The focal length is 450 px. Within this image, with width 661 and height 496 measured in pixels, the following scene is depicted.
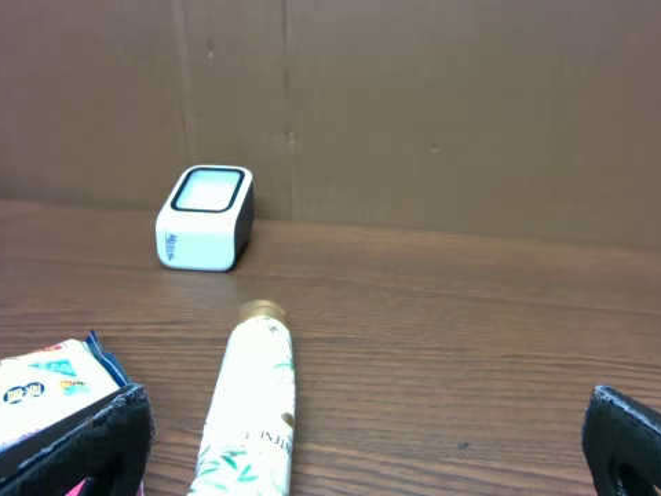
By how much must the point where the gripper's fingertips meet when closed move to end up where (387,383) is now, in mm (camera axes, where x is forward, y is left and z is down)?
(261, -39, 74)

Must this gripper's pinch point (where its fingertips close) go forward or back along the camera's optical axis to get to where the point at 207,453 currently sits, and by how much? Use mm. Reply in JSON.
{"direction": "forward", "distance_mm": 146}

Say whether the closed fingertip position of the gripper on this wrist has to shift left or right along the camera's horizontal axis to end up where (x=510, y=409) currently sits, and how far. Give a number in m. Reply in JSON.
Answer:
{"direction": "right", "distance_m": 0.129}

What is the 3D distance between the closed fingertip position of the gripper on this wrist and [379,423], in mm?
243

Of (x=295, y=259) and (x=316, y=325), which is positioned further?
(x=295, y=259)

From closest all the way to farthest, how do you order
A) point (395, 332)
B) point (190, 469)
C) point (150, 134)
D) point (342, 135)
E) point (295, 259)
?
point (190, 469) → point (395, 332) → point (295, 259) → point (342, 135) → point (150, 134)

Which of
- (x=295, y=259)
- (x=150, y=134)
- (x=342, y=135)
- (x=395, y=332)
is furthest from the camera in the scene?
(x=150, y=134)

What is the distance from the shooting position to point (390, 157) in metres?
0.59

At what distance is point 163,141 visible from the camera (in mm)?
646

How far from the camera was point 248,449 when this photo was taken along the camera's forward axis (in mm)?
240

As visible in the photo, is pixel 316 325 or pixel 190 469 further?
pixel 316 325

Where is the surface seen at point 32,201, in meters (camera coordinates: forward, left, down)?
(0.725, 0.460, -0.072)

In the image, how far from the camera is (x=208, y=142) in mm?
634

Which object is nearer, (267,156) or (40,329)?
(40,329)

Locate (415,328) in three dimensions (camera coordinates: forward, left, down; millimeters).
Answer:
(419, -81, 76)

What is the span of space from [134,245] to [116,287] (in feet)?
0.34

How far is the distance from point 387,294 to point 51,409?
306 mm

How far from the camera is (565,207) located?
576mm

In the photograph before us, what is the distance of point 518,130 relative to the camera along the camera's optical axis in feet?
1.79

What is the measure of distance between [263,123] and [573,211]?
433mm

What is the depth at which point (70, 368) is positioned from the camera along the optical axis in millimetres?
311

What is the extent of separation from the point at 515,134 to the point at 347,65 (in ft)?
0.75

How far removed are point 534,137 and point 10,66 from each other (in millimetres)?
716

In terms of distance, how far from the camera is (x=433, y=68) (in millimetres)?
537

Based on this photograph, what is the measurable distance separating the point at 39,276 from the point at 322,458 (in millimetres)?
398

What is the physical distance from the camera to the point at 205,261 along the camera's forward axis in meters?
0.51

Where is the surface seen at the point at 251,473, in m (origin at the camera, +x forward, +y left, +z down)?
(0.228, 0.039, 0.113)
